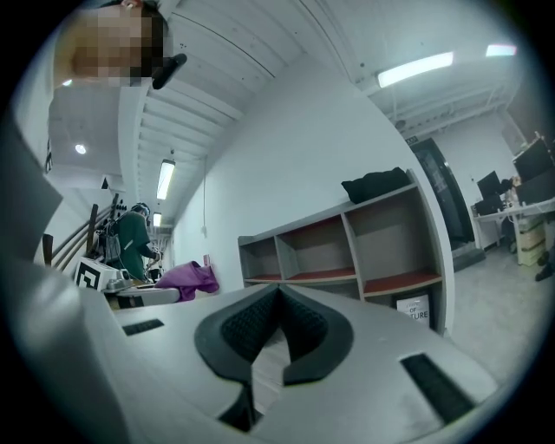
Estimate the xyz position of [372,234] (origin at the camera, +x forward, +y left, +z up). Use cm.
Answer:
(44.8, -37.2, -6.2)

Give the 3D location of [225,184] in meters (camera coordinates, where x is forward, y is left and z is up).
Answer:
(1.314, 0.568, 0.371)

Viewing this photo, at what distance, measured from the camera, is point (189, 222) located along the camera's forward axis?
222.1 cm

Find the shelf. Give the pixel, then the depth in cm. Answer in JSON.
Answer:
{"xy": [347, 252], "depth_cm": 50.5}

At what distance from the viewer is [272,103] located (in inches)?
37.43

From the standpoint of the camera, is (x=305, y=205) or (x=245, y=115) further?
(x=245, y=115)

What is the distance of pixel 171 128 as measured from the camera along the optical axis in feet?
4.395

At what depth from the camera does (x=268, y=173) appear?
0.879 meters

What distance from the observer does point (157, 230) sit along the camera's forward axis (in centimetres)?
379.0

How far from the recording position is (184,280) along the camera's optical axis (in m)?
0.177

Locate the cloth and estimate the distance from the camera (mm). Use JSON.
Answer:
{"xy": [186, 280], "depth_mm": 178}

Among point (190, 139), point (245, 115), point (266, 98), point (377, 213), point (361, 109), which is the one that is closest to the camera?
point (377, 213)

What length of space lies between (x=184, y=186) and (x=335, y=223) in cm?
326.9

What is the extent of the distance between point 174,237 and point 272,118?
4443mm

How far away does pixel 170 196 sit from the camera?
2.796m

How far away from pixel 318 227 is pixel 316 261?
0.533 ft

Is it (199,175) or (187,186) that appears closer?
(199,175)

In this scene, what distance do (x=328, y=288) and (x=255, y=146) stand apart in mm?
1138

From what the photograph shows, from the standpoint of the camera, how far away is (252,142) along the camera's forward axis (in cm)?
105.9
